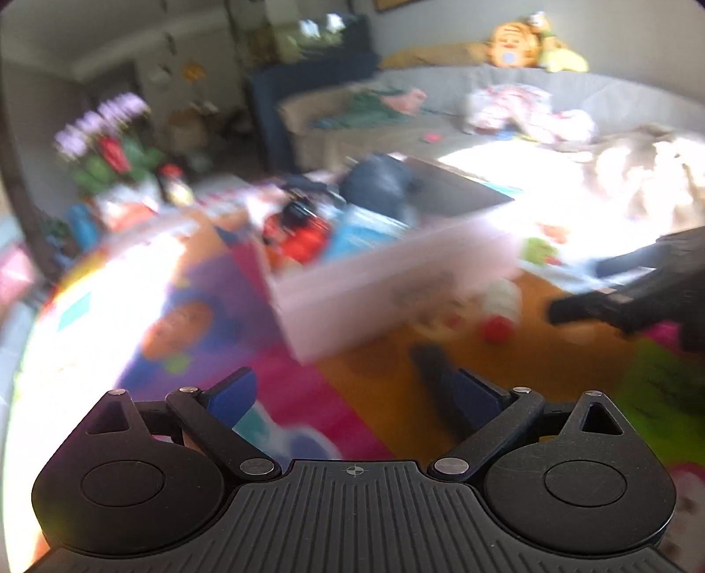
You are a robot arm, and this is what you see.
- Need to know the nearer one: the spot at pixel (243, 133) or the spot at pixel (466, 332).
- the spot at pixel (466, 332)
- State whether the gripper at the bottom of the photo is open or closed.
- The gripper is open, with its fingers spread apart.
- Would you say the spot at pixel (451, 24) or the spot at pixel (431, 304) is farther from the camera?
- the spot at pixel (451, 24)
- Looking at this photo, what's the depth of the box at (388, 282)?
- 8.6 in
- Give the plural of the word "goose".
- geese
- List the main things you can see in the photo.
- A pale open box of assorted items, a colourful tablecloth, purple flowers, a grey sofa with plush toys, and black gripper parts.
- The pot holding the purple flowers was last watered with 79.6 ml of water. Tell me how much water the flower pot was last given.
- 79.6 ml
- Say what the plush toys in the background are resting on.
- on top of the sofa
